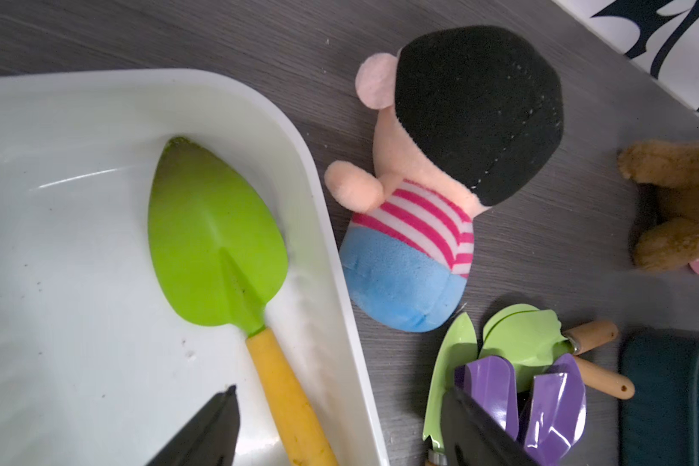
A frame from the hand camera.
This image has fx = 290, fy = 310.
Q: Swiping the green shovel away from the gripper: right or left, from the camera's view?
(A) right
(B) left
A: (B)
Q: A stop to keep the green shovel from being dragged toward the gripper should go on which side of the green shovel, right or left, in the camera's view?
(A) right
(B) left
A: (A)
